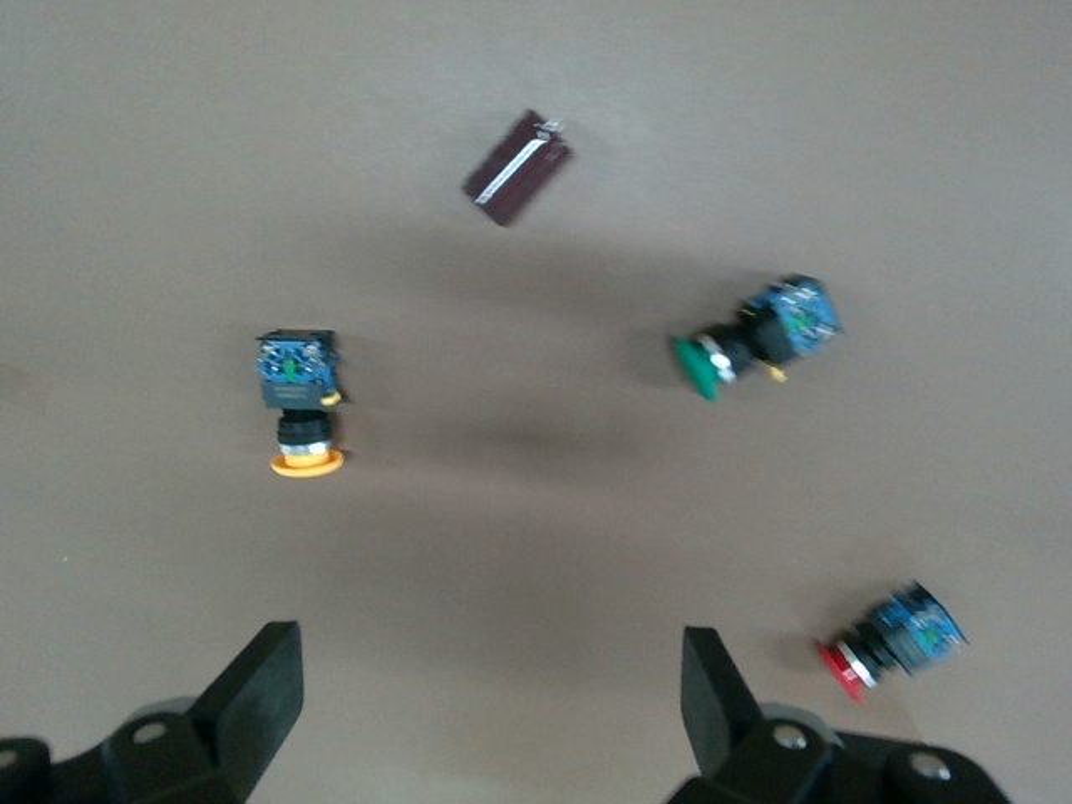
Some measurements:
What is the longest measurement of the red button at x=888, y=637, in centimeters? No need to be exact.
approximately 8 centimeters

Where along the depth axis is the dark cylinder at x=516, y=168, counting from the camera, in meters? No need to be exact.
approximately 0.31 meters

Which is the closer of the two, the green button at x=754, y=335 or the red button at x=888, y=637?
the green button

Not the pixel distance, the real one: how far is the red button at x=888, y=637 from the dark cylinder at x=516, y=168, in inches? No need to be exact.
approximately 14 inches

